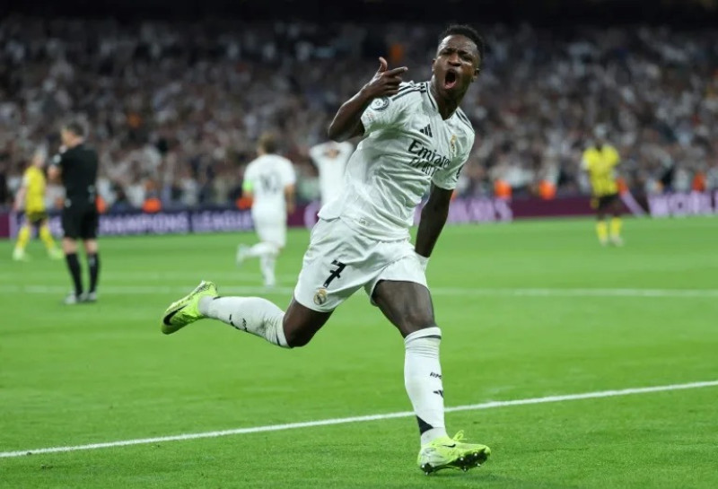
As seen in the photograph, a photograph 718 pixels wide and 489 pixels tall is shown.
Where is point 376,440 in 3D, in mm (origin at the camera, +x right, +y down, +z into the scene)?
(103, 1148, 7539)

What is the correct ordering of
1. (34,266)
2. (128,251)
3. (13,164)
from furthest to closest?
1. (13,164)
2. (128,251)
3. (34,266)

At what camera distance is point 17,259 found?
2759cm

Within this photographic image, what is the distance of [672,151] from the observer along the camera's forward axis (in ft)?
156

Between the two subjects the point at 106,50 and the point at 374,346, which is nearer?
the point at 374,346

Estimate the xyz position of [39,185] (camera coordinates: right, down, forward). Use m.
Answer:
(-7.28, -1.35, 29.30)

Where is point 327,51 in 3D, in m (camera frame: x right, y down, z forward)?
(-1.20, -7.29, 48.53)

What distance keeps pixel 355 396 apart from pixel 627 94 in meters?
42.6

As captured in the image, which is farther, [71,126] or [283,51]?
[283,51]

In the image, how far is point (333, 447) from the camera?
729cm

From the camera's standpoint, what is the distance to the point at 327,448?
7270 mm

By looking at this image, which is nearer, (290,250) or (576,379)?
(576,379)

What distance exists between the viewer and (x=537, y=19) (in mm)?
52875

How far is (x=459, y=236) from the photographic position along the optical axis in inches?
1353

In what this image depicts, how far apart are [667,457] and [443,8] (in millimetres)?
46585

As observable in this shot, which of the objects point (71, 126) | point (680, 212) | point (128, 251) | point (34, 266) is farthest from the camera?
point (680, 212)

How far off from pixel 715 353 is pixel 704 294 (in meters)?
5.69

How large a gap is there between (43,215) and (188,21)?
64.2 feet

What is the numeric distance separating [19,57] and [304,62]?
10772 mm

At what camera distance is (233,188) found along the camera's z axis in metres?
40.1

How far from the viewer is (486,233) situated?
1391 inches

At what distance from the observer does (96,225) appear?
17.4 m

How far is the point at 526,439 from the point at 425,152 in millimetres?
1814
